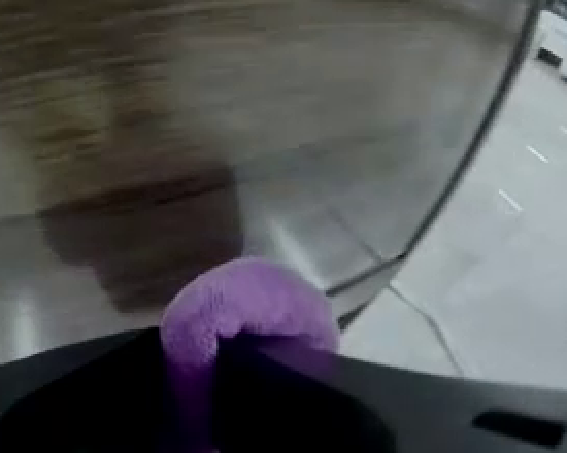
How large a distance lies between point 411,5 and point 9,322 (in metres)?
0.199

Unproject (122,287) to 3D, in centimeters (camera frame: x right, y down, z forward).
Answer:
(-6.5, 2.7, 11.8)

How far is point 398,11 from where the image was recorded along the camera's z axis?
0.093 m

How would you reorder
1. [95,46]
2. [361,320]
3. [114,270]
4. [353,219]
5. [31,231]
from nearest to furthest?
[95,46], [31,231], [114,270], [353,219], [361,320]

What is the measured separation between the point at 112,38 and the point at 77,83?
0.044 feet

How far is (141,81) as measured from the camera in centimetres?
6.4

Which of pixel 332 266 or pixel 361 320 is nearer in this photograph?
pixel 332 266

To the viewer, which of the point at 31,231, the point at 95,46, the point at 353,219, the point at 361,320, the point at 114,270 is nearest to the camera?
the point at 95,46

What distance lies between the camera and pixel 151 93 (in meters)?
0.067

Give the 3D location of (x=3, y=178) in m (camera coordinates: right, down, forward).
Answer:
(-0.071, -0.011, 0.058)

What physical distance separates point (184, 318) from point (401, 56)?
11.6 cm

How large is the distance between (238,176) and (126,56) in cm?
5.6

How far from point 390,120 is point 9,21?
13.6 cm

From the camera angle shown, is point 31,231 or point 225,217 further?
point 225,217

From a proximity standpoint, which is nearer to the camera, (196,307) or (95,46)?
(95,46)

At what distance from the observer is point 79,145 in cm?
6.5

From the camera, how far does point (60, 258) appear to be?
8.9 cm

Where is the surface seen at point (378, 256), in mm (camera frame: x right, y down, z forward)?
(71, 23, 246)

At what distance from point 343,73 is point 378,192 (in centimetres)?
8.4

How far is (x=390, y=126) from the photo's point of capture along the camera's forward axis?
0.135 meters

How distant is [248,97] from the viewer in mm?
85

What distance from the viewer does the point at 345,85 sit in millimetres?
103

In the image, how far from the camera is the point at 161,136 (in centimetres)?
7.8
